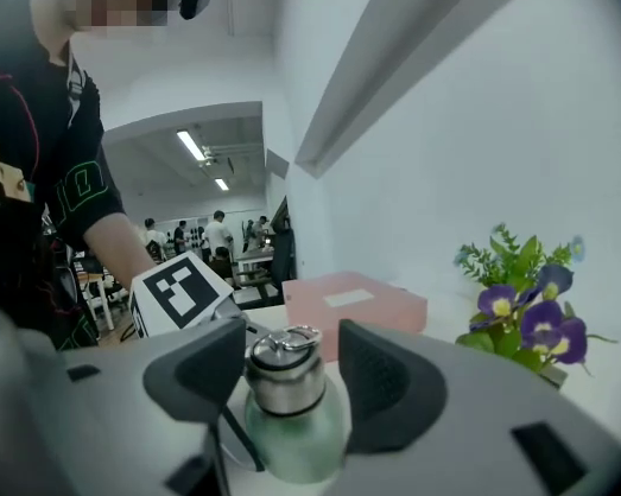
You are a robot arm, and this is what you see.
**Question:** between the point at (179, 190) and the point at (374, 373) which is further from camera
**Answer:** the point at (179, 190)

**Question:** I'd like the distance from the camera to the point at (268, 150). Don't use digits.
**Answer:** forty-eight inches

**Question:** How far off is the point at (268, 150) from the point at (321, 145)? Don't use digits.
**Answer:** eighteen inches

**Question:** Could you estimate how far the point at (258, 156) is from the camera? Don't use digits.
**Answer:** one hundred forty-seven inches

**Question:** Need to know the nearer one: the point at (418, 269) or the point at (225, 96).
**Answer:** the point at (418, 269)

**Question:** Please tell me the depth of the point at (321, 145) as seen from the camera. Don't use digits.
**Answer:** thirty-nine inches

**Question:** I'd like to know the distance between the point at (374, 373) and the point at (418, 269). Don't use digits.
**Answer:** twenty-one inches

